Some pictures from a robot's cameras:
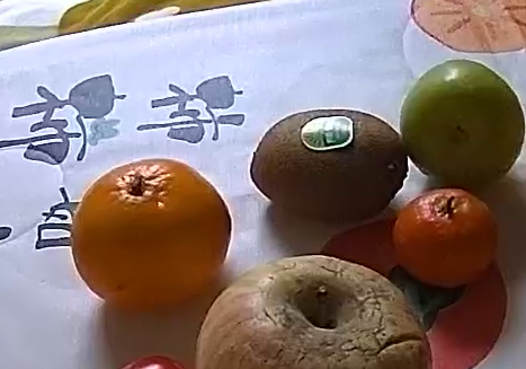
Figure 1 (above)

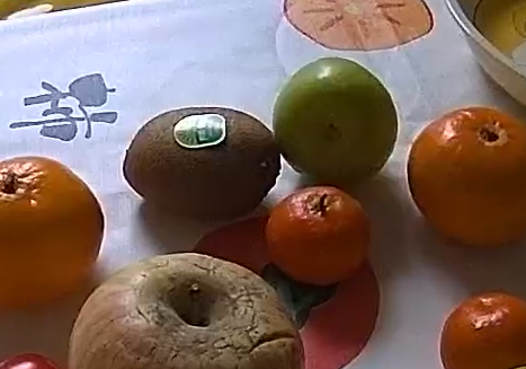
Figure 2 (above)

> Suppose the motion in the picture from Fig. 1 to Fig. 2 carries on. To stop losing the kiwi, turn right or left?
Left
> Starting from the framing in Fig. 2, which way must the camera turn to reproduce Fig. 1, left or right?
Left
